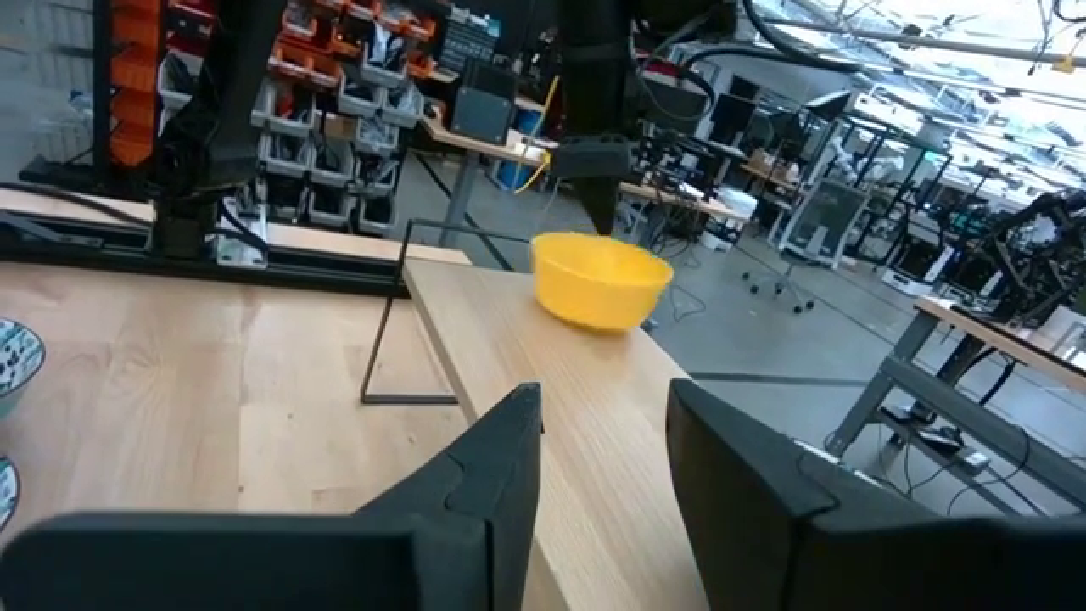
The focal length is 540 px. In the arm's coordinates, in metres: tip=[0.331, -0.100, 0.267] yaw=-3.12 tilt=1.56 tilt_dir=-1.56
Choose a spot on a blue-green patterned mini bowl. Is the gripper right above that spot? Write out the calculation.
Blue-green patterned mini bowl: pixel (21, 341)
Spot straight below the gripper: below the picture
Offset right in the picture ~ -0.316 m
Offset up in the picture ~ 0.230 m
Picture right, in the arm's axes = (cos(yaw), sin(yaw)) = (cos(-3.12), sin(-3.12)) = (-1.000, -0.022)
Picture up, in the arm's axes = (-sin(yaw), cos(yaw)) = (0.022, -1.000)
Move = offset right * picture right + offset up * picture up = -0.316 * (-1.000, -0.022) + 0.230 * (0.022, -1.000) = (0.321, -0.223) m
Goal = tip + move = (0.331, -0.100) + (0.321, -0.223) = (0.652, -0.323) m
Distance to move = sqrt(0.321**2 + (-0.223)**2) = 0.391 m
Lined up (within 0.02 m)? 0.391 >= 0.02, so no
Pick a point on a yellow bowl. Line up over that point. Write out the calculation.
Yellow bowl: pixel (598, 287)
Spot straight below the gripper: below the picture
Offset right in the picture ~ 0.049 m
Offset up in the picture ~ 0.283 m
Picture right, in the arm's axes = (cos(yaw), sin(yaw)) = (cos(-3.12), sin(-3.12)) = (-1.000, -0.022)
Picture up, in the arm's axes = (-sin(yaw), cos(yaw)) = (0.022, -1.000)
Move = offset right * picture right + offset up * picture up = 0.049 * (-1.000, -0.022) + 0.283 * (0.022, -1.000) = (-0.043, -0.284) m
Goal = tip + move = (0.331, -0.100) + (-0.043, -0.284) = (0.288, -0.384) m
Distance to move = sqrt((-0.043)**2 + (-0.284)**2) = 0.287 m
Lined up before moving (within 0.02 m)? 0.287 >= 0.02, so no
